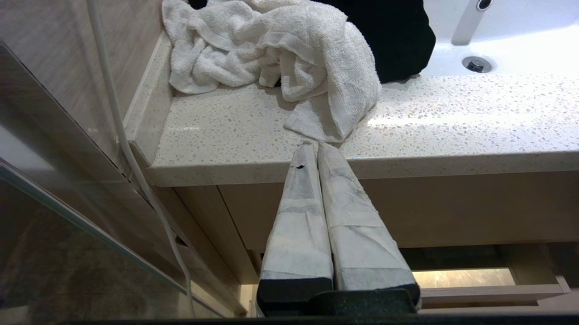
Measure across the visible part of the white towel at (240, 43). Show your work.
Actual size: about 29.0 cm
Endpoints: (162, 16), (378, 91)
Apparent size = sqrt((378 - 162)^2 + (91 - 16)^2) = 229 px
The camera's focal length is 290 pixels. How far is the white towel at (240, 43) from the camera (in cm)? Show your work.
Distance = focal length * actual size / apparent size = 290 * 29.0 / 229 = 36.7 cm
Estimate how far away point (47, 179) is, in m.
0.234
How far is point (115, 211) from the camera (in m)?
0.327
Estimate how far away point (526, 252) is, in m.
0.779
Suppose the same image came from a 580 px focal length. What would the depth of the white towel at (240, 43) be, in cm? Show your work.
Distance = focal length * actual size / apparent size = 580 * 29.0 / 229 = 73.4 cm
